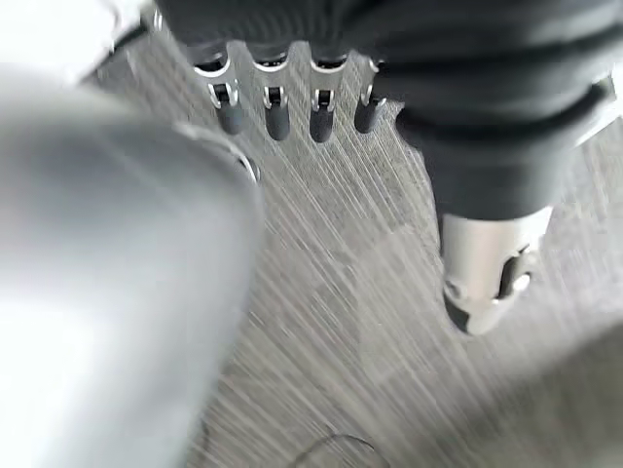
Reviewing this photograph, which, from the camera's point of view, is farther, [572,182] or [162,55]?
[572,182]

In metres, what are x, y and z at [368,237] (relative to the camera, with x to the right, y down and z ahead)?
(0.118, -0.029, 0.718)

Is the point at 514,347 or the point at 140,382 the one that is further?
the point at 514,347

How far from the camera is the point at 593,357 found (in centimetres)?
97.6

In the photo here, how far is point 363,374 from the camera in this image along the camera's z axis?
0.815 metres

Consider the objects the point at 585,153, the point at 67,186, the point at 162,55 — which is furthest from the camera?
the point at 585,153

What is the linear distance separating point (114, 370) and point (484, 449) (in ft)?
3.951

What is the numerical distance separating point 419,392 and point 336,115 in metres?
0.763

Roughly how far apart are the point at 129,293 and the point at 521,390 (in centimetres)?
115.7

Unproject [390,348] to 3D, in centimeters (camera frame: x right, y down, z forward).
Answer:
(19.2, 26.3, 81.0)

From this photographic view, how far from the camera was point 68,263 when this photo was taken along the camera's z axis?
11.0 cm

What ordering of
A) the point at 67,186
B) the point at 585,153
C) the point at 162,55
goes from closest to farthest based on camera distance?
the point at 67,186 → the point at 162,55 → the point at 585,153

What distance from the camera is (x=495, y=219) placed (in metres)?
0.067

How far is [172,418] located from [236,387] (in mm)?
649

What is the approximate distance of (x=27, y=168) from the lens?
110 mm

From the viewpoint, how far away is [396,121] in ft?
0.229

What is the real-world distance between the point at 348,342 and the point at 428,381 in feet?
0.931

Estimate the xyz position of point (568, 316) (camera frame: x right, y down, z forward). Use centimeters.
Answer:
(74.7, 19.9, 91.0)

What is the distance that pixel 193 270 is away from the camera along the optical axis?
0.561 feet

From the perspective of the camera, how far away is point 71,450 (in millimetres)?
115

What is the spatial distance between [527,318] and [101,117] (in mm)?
1046

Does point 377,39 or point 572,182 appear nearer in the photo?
point 377,39

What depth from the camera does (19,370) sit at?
96 mm
